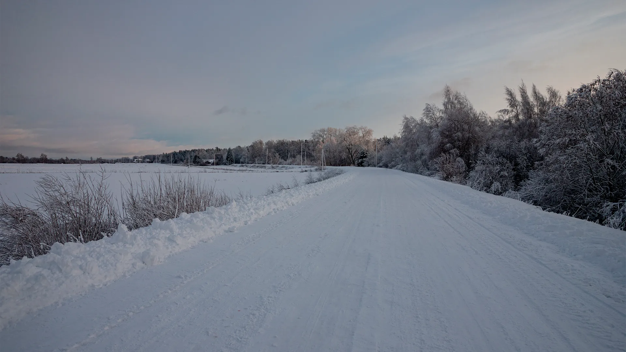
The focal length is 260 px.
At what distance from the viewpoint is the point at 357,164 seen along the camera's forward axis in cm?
7100

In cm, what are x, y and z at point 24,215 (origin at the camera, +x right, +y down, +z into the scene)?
(-602, 83, 550)

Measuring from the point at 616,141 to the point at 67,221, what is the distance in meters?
17.4

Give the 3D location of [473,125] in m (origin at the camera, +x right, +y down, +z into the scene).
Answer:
(16.80, -5.27, 27.52)

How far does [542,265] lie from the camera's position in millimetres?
3936

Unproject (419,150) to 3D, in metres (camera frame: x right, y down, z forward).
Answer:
(13.74, -3.25, 33.84)

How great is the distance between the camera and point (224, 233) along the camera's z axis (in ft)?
18.4

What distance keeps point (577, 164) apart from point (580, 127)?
69.6 inches

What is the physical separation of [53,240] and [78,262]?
2988mm

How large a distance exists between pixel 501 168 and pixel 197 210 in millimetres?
21010

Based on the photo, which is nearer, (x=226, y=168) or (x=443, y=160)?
(x=443, y=160)

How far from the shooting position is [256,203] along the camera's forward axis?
8180 millimetres

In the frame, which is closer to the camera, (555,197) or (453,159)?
(555,197)

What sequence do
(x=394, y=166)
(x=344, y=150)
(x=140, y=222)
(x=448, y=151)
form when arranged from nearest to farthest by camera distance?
1. (x=140, y=222)
2. (x=448, y=151)
3. (x=394, y=166)
4. (x=344, y=150)

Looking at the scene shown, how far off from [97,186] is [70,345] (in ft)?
19.2

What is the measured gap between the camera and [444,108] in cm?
3472

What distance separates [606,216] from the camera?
28.6 ft

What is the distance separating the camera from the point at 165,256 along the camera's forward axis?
4.20m

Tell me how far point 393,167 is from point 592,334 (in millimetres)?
50324

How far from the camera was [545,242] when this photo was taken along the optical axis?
500cm

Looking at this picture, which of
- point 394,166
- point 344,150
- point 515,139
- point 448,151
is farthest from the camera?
point 344,150

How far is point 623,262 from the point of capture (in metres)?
3.74
